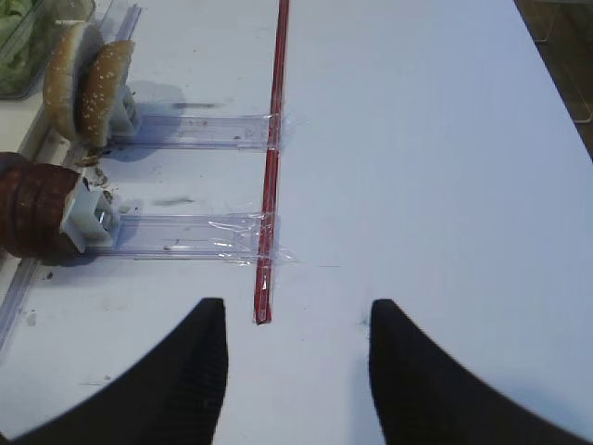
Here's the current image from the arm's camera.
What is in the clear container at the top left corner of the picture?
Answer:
It holds something green and leafy that looks like lettuce.
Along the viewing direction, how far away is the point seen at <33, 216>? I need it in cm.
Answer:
28.2 cm
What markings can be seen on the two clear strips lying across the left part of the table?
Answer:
They have thin straight lines running along their length.
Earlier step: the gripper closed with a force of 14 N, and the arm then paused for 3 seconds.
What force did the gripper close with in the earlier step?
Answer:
The gripper closed with a force of 14 N.
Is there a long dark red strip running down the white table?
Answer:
Yes, a long dark red strip runs down the white table.
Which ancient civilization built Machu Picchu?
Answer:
Machu Picchu was built by the Inca.
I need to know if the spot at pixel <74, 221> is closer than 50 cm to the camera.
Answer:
yes
